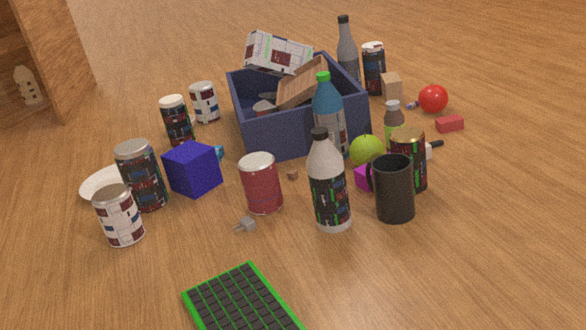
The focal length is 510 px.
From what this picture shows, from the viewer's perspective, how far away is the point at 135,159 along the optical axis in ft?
3.443

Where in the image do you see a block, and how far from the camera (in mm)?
[449, 124], 1185 mm

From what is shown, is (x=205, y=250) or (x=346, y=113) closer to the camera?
(x=205, y=250)

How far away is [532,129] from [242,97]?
0.793m

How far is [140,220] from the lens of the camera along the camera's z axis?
102.4 centimetres

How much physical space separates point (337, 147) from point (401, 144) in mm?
225

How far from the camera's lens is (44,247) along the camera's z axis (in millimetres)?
1062

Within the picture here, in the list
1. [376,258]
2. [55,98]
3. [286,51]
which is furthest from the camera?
[55,98]

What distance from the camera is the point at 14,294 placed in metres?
0.940

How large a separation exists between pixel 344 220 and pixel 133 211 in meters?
0.408

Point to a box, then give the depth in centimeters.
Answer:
(275,54), 136.8 centimeters

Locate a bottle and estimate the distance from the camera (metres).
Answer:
(348, 50), 1.400 metres

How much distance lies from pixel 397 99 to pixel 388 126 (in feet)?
0.900

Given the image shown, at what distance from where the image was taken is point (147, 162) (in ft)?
3.492

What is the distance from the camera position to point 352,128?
1210 mm

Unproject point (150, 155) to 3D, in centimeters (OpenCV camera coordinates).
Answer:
(-29.7, -2.0, 106.9)

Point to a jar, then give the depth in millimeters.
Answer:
(176, 119), 1332 millimeters

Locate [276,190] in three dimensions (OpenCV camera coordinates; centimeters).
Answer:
(-3.2, 5.1, 101.1)

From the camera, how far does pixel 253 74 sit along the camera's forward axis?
150.4 centimetres

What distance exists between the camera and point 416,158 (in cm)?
95.4

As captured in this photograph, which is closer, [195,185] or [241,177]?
[241,177]
